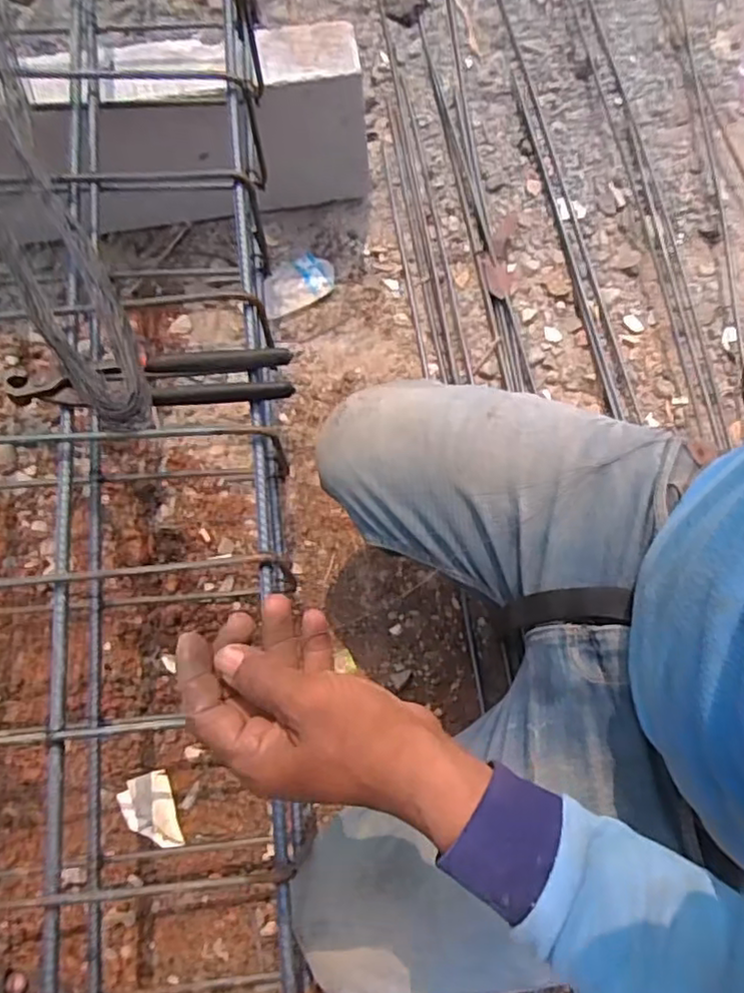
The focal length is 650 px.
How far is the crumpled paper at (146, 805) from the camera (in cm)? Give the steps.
Endpoints: (144, 773), (163, 849)
True span ≈ 8.4 cm
Apparent span = √((163 - 144)² + (849 - 773)²) = 78 px
Distance from the camera = focal length × true span / apparent span = 650 × 8.4 / 78 = 70.0 cm
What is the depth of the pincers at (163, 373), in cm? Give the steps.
Endpoints: (6, 393), (287, 379)
True span ≈ 22.7 cm
Apparent span = √((287 - 6)² + (393 - 379)²) = 281 px
Distance from the camera = focal length × true span / apparent span = 650 × 22.7 / 281 = 52.5 cm
